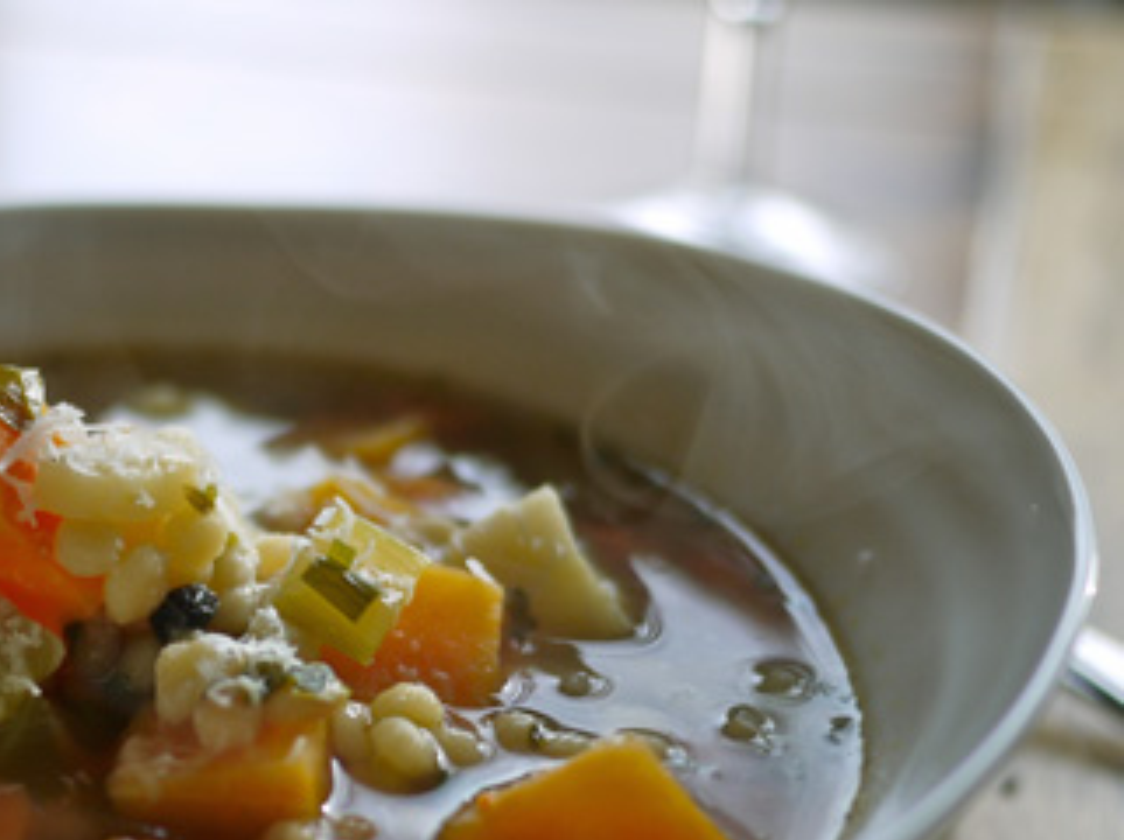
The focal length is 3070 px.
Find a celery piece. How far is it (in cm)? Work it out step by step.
Location: (348, 582)
Endpoints: (320, 645), (376, 526)
Apparent span = √((376 - 320)² + (645 - 526)²) = 132 px
Actual span ≈ 1.4 cm
Depth = focal length × actual span / apparent span = 3070 × 1.4 / 132 = 32.6 cm
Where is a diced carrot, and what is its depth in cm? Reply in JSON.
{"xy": [597, 831], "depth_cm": 31.3}
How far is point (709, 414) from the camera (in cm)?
39.0
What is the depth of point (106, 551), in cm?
32.4
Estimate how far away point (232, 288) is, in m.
0.421
